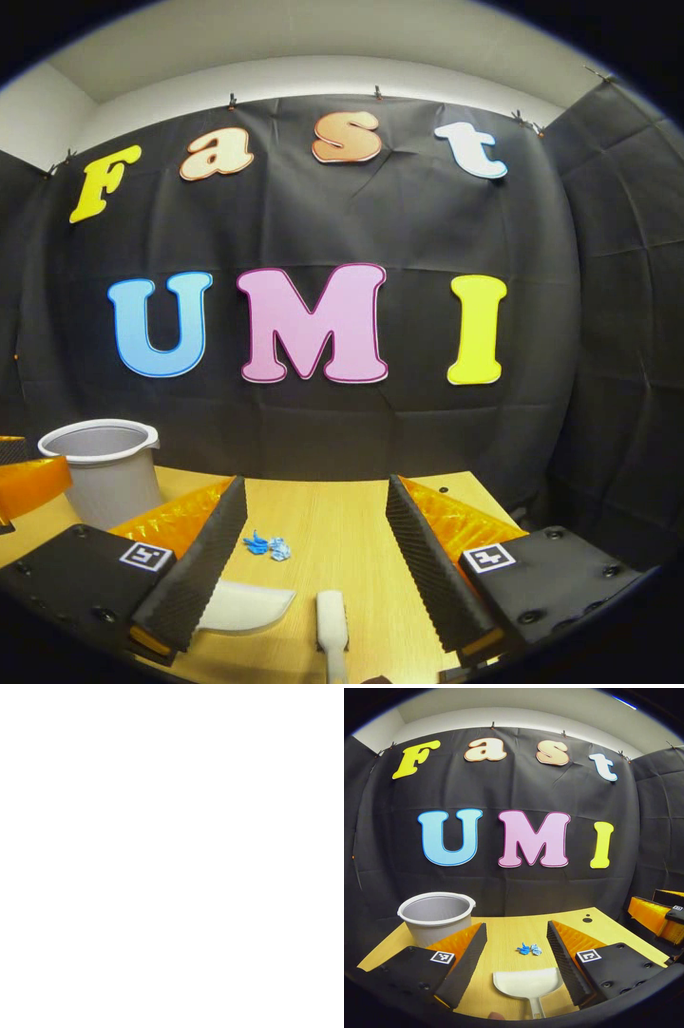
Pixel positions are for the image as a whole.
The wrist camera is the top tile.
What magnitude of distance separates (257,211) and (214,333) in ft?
1.14

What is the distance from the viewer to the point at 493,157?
66.4 cm

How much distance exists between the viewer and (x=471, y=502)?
563mm

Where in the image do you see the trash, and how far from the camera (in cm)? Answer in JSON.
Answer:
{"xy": [261, 545], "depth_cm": 40.0}

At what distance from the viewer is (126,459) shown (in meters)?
0.34

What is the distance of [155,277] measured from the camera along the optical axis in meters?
0.63

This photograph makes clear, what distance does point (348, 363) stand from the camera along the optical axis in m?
0.66

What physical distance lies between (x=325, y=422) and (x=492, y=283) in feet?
1.81

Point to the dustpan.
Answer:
[242, 608]

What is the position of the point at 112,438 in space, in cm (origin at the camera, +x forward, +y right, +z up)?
(45.0, -45.6, -21.9)

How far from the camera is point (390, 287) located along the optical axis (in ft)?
2.16

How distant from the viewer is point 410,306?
66.3cm

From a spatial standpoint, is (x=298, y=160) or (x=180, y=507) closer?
(x=180, y=507)

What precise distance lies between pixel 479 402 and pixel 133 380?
882 millimetres

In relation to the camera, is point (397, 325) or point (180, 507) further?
point (397, 325)

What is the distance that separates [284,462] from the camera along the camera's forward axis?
683mm

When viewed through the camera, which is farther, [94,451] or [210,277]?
[210,277]

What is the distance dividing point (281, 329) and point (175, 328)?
264 mm

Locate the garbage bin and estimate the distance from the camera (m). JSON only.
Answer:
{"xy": [102, 469], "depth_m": 0.306}

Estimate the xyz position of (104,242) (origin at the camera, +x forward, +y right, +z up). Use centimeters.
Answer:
(59.5, -63.4, 31.7)
